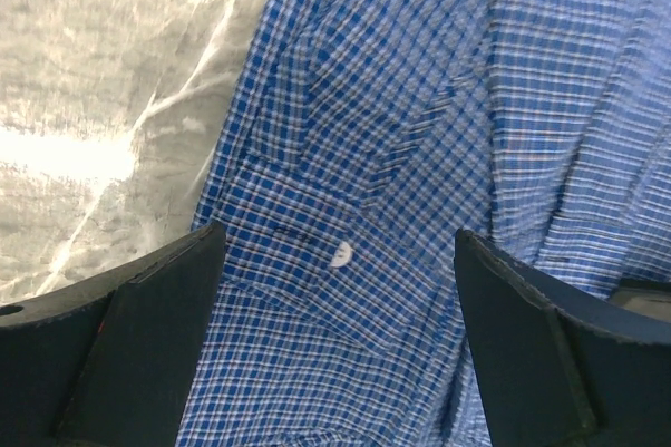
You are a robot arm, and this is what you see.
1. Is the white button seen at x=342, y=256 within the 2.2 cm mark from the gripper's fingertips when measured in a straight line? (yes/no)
No
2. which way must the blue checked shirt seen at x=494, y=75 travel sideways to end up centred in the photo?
left
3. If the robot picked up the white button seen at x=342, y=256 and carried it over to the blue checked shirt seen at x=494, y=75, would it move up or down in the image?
up
